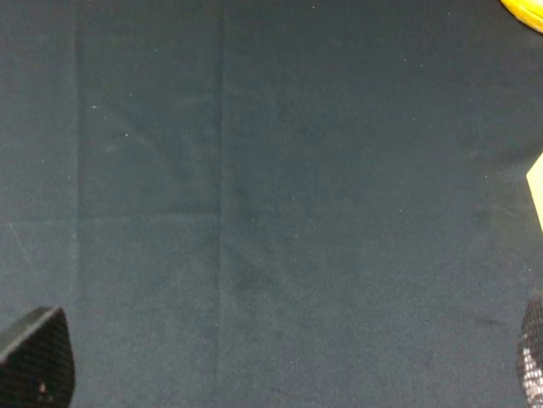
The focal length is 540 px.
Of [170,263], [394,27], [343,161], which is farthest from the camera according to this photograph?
[394,27]

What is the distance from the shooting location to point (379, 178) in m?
0.415

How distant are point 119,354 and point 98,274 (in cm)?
5.8

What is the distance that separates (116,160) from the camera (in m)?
0.418

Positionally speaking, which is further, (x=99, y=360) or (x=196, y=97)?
(x=196, y=97)

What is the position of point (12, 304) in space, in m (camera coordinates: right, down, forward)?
(-0.169, 0.066, 0.357)

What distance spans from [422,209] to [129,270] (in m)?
0.215

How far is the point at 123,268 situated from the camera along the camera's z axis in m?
0.371

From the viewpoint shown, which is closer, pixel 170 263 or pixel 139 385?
pixel 139 385

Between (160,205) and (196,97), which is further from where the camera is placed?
(196,97)

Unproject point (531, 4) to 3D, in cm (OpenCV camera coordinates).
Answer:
(23.1, -17.8, 48.6)

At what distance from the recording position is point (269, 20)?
50.4 centimetres

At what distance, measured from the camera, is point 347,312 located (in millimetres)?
359

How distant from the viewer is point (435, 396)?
334 millimetres

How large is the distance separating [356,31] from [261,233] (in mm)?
228

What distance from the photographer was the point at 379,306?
1.188ft

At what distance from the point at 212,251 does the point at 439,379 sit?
0.553 ft

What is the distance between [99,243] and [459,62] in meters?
0.340

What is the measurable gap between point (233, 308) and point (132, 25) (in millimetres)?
289

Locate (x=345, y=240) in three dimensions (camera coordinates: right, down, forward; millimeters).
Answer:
(53, 26, 387)

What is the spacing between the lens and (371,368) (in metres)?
0.341

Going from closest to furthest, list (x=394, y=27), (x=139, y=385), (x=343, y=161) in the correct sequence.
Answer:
(x=139, y=385), (x=343, y=161), (x=394, y=27)

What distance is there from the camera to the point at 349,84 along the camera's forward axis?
0.465 meters
